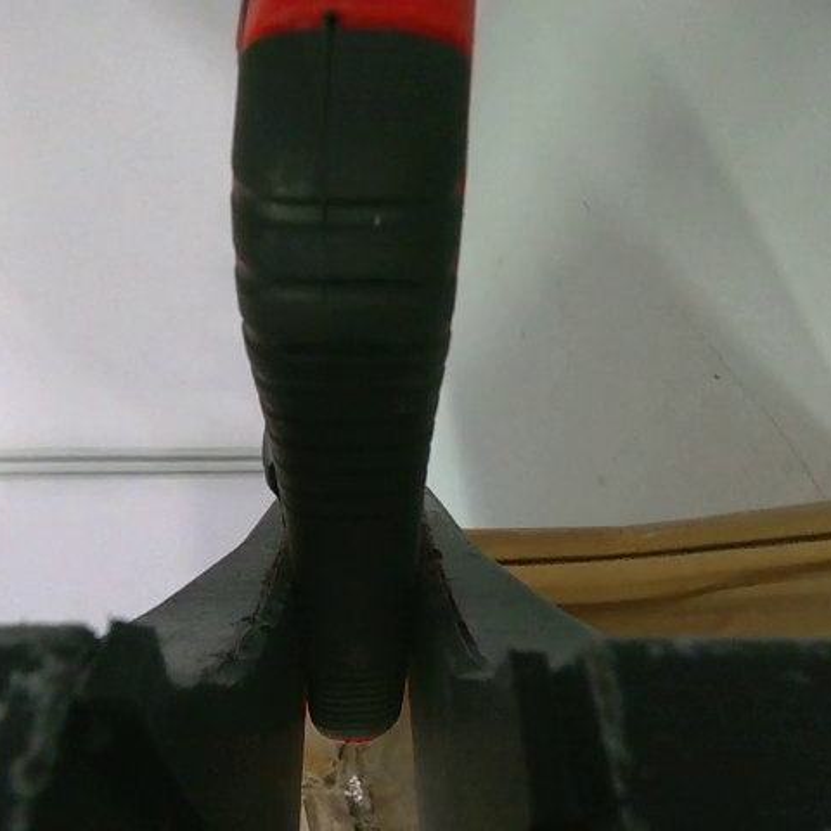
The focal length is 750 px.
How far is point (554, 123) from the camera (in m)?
0.49
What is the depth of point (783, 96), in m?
0.31
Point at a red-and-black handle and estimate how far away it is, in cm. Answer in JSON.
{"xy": [354, 64], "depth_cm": 6.0}
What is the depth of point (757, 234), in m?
0.33
